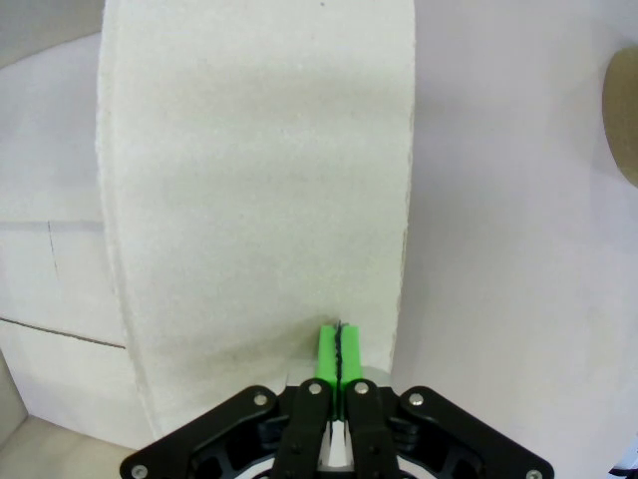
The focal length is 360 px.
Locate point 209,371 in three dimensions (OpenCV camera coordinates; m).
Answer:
(-0.045, 0.050, 0.136)

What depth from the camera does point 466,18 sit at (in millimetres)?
164

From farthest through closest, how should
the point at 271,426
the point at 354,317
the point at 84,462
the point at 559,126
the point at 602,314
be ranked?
the point at 84,462 → the point at 602,314 → the point at 559,126 → the point at 354,317 → the point at 271,426

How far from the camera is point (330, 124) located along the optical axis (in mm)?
117

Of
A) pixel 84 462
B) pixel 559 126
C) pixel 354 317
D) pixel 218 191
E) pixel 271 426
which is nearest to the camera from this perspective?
pixel 271 426

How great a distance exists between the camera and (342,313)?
0.458 feet

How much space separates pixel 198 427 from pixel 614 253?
283mm

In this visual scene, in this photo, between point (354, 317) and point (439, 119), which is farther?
point (439, 119)

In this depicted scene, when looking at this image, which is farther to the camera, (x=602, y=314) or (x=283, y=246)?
(x=602, y=314)

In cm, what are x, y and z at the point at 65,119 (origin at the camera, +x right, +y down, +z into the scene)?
(-17.1, -8.7, 18.5)

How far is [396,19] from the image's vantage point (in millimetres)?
109

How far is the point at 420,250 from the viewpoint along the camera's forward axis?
0.206 m

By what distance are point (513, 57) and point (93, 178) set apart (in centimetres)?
27.4

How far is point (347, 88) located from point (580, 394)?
31.7 centimetres

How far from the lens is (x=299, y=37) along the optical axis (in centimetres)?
10.6

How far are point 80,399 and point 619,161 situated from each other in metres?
0.478

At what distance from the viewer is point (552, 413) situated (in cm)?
24.4

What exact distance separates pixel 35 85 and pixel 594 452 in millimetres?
630

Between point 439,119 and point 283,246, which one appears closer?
point 283,246

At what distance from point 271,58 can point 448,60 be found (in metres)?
0.119

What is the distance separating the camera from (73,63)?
6.84 inches

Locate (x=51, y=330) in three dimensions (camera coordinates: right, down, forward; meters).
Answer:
(-0.225, 0.069, 0.234)

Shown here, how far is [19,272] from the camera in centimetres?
22.0
